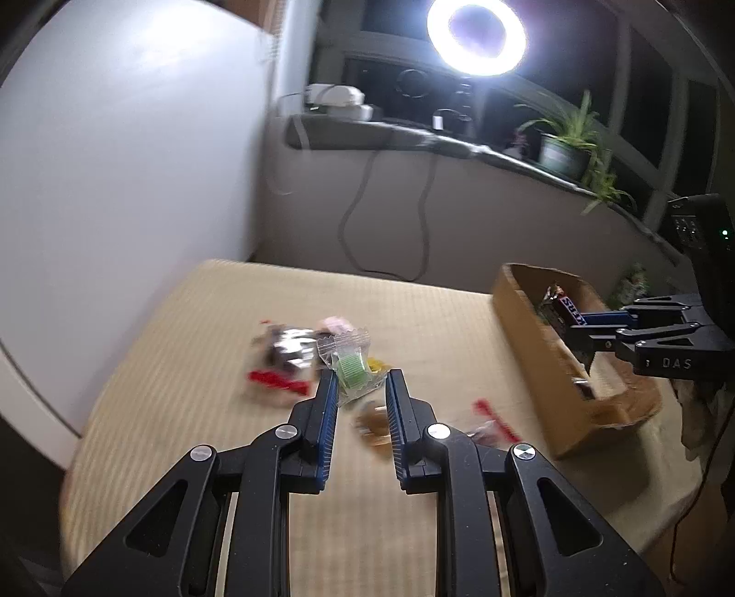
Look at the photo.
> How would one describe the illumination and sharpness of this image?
A bright ring-shaped lamp lights the scene against dark windows, and parts of the image are blurred.
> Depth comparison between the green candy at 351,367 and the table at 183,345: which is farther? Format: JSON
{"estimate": "table"}
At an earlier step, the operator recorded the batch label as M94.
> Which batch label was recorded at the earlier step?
Batch label M94
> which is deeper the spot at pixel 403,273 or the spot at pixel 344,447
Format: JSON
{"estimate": "spot at pixel 403,273"}
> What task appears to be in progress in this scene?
Small wrapped items appear to be being picked up and placed into a cardboard box.
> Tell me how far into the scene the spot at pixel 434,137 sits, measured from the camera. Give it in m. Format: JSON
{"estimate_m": 0.527}
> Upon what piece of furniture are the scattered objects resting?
Table
